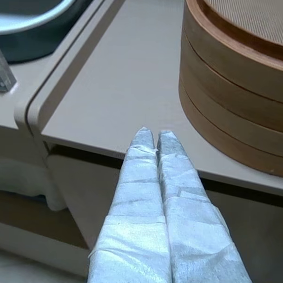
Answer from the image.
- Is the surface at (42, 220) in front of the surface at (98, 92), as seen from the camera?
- no
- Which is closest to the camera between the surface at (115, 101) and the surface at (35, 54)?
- the surface at (115, 101)
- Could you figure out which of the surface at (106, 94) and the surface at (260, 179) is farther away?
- the surface at (106, 94)
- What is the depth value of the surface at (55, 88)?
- 363 mm
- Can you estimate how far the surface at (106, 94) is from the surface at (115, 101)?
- 17 mm
